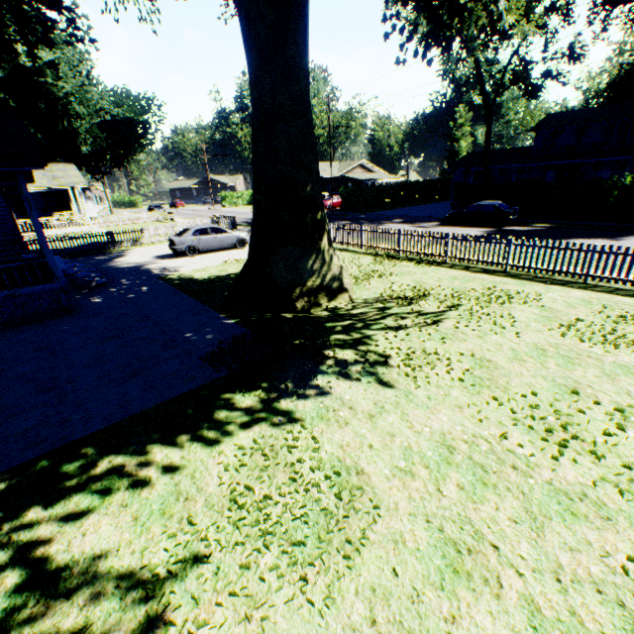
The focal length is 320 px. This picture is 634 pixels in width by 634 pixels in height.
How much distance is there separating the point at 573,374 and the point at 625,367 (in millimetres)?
1153

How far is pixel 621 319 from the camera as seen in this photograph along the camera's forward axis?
8016 mm

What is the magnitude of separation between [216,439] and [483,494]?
149 inches

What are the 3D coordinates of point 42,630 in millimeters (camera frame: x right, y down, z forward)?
(-2498, 2849, 2881)

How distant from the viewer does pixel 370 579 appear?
3.12m

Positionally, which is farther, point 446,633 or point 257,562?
point 257,562

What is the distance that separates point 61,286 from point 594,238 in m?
24.9

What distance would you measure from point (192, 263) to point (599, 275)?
17.4 m

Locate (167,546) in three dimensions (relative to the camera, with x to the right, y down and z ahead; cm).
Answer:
(-165, 254, 351)

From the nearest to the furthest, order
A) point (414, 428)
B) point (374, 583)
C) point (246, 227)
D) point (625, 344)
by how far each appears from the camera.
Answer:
1. point (374, 583)
2. point (414, 428)
3. point (625, 344)
4. point (246, 227)

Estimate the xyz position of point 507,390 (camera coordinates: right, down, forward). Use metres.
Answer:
(3.42, 1.32, 5.68)

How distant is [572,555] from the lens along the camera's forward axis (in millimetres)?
3213

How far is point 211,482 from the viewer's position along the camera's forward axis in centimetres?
423

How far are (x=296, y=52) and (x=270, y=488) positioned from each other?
369 inches

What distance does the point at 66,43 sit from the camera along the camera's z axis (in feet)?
26.6

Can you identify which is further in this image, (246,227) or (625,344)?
(246,227)

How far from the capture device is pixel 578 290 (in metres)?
10.1

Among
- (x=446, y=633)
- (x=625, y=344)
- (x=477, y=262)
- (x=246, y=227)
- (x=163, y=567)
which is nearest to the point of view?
(x=446, y=633)

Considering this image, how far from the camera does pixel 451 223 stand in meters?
24.9

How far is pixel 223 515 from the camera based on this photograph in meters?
3.80

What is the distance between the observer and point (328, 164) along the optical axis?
5350 cm

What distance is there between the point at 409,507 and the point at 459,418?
74.6 inches
